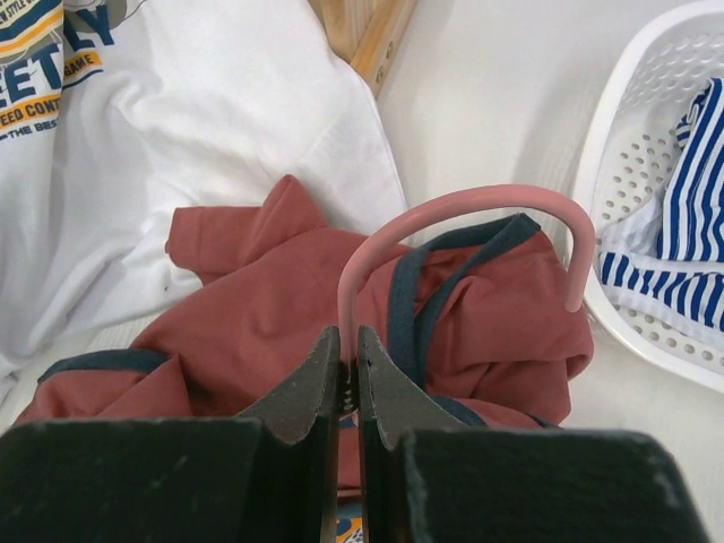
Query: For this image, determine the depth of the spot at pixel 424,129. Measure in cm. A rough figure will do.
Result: 36 cm
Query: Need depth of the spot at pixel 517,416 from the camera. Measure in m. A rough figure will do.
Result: 0.23 m
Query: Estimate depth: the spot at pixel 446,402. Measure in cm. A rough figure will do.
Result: 22 cm
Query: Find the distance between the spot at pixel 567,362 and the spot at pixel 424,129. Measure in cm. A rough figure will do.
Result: 22 cm
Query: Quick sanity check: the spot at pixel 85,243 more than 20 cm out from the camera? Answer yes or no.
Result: yes
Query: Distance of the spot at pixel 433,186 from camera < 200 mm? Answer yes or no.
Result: no
